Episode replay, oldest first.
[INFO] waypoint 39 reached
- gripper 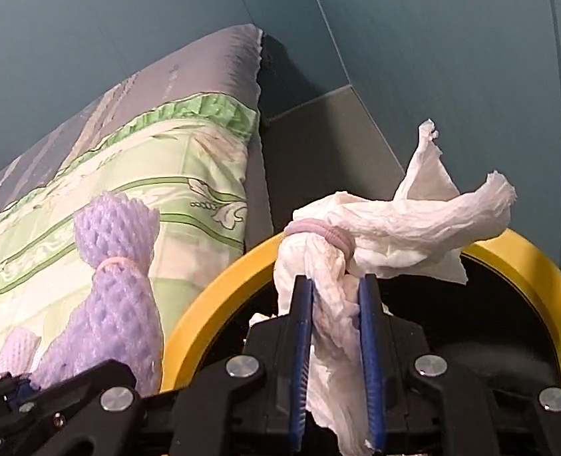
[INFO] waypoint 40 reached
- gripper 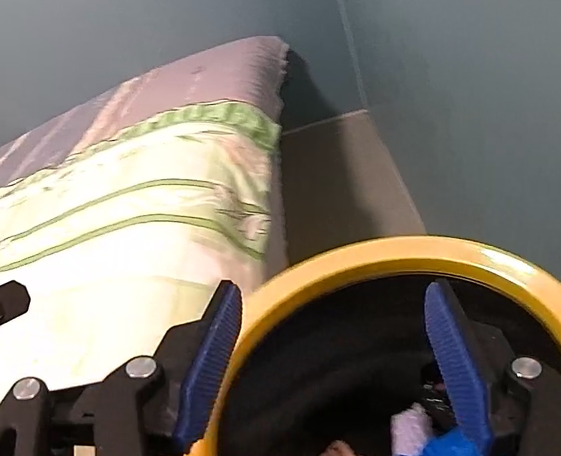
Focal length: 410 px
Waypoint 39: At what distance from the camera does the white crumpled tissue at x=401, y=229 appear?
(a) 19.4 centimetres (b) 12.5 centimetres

(b)

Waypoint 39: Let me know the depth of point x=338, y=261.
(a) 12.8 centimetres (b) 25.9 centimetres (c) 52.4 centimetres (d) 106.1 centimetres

(a)

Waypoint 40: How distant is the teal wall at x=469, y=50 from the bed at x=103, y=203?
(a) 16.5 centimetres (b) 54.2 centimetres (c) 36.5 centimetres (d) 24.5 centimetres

(b)

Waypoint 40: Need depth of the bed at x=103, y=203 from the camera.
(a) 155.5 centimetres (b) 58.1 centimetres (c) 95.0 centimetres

(b)

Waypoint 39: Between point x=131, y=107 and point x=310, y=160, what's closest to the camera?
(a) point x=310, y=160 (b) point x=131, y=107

(b)

